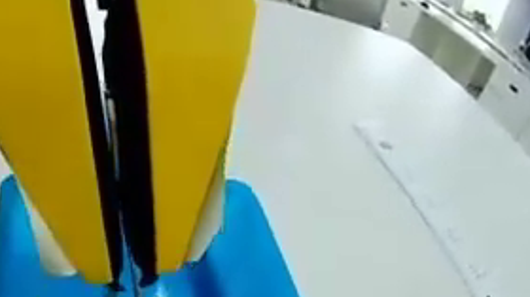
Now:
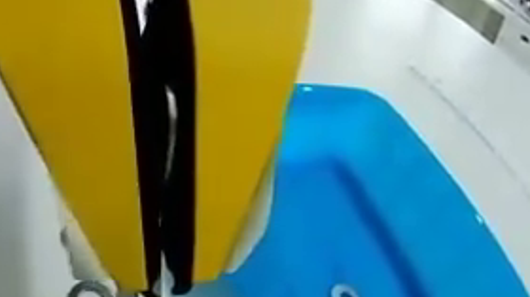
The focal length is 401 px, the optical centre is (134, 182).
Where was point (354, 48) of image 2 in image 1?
[290, 105]
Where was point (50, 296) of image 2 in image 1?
out of view
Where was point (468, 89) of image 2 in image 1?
[423, 155]
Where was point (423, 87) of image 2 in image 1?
[361, 155]
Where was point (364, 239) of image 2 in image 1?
out of view
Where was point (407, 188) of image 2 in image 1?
out of view
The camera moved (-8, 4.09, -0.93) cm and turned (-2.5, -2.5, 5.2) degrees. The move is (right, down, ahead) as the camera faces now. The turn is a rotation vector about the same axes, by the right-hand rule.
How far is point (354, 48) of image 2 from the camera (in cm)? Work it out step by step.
Same point in image 1: (290, 105)
Lens distortion: too large to triangulate
Depth ~ 38.8 cm
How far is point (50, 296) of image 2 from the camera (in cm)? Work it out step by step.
Same point in image 1: out of view, so can't triangulate
Depth ~ 15.7 cm
